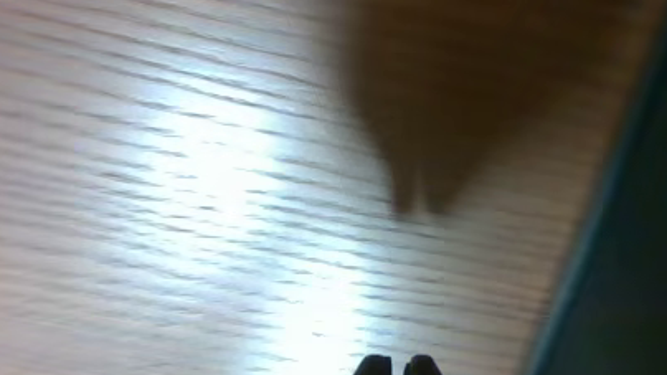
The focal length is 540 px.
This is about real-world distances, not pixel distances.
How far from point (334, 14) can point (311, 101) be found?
17mm

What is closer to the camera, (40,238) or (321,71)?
(321,71)

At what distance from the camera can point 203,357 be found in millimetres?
133

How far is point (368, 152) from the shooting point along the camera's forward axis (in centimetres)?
10.6

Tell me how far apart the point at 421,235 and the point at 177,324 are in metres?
0.061

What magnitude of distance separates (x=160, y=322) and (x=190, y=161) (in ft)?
0.141

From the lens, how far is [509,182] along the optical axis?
0.347ft

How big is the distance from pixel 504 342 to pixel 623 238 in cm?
4.0

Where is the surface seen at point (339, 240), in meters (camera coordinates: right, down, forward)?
(0.002, 0.011, 0.115)

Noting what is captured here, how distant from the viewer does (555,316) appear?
11.9cm

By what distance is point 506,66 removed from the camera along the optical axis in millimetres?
96

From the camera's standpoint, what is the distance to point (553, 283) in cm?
11.5

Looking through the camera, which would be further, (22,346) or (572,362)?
(22,346)

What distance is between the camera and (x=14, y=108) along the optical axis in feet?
0.358

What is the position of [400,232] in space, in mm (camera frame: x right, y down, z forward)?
(14, 9, 113)

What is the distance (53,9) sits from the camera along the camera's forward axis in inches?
3.94

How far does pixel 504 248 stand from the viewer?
0.370 ft

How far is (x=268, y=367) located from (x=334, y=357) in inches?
0.65

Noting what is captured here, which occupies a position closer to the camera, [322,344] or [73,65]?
[73,65]

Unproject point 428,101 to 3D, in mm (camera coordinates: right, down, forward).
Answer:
(18, -16, 100)
